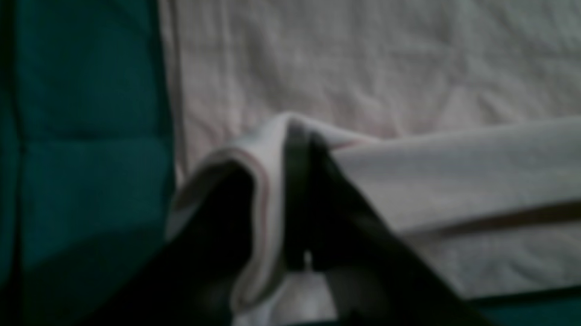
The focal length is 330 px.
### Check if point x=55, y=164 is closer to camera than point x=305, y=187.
No.

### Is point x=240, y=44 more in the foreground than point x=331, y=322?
No.

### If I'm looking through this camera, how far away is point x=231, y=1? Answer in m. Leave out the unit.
0.178

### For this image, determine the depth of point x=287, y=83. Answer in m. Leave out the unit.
0.173

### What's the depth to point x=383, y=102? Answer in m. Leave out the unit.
0.174

